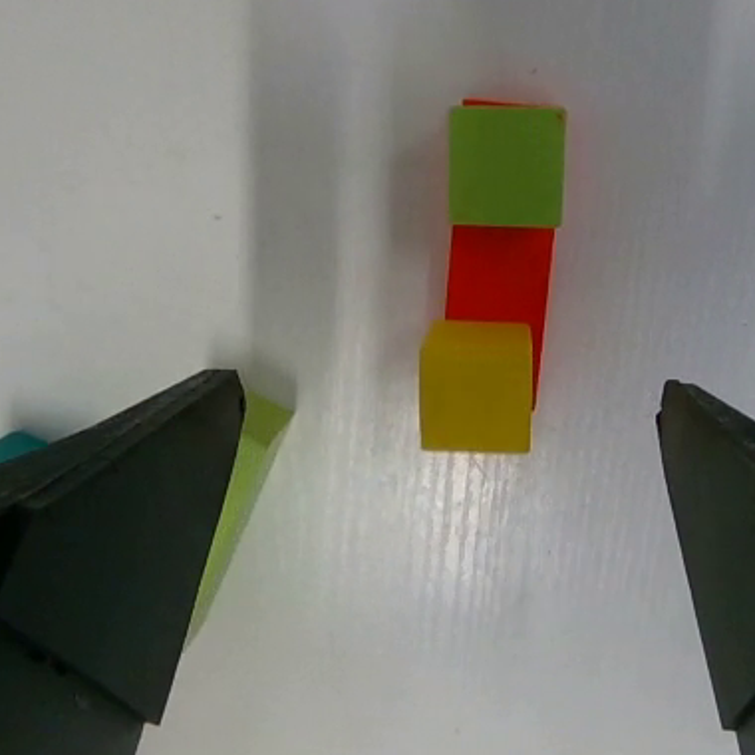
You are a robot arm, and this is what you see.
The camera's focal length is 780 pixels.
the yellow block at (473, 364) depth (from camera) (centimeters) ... 17.0
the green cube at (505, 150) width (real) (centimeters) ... 2.3
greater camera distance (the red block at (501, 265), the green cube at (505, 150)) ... red block
